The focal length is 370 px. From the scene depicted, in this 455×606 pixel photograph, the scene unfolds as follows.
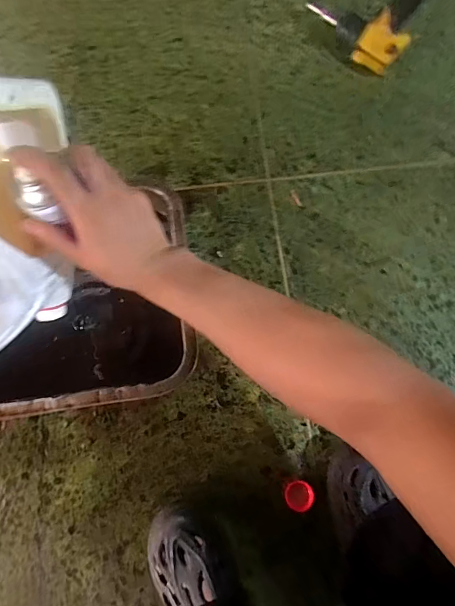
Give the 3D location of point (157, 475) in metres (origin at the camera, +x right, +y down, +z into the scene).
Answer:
(-0.118, 0.291, 0.631)

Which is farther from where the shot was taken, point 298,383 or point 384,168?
point 384,168

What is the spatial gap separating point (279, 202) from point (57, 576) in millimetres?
749

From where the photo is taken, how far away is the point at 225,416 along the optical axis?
0.657m

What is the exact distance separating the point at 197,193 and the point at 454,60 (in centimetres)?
67.1

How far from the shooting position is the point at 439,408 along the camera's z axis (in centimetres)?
25.8

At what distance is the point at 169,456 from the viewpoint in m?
0.639

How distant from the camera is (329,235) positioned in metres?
0.731

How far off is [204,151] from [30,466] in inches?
26.35

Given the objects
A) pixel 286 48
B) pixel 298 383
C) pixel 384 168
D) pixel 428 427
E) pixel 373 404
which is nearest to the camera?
pixel 428 427

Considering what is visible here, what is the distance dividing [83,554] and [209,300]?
20.74 inches

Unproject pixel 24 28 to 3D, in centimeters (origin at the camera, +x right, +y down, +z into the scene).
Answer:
(-45.0, -61.0, 83.1)

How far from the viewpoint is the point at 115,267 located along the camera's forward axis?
0.358m

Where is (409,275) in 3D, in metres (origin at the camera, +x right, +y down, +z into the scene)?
(0.346, -0.052, 0.711)

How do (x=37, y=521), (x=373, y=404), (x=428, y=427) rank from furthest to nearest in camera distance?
1. (x=37, y=521)
2. (x=373, y=404)
3. (x=428, y=427)

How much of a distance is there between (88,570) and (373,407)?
572 mm

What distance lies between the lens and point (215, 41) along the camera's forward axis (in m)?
0.835

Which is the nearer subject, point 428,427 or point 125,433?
point 428,427

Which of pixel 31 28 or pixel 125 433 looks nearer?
pixel 125 433

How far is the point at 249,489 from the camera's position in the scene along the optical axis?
2.060 ft

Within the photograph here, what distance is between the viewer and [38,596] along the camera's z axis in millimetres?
583

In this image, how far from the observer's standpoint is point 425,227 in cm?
73.2

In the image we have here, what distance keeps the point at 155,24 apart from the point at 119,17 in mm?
81
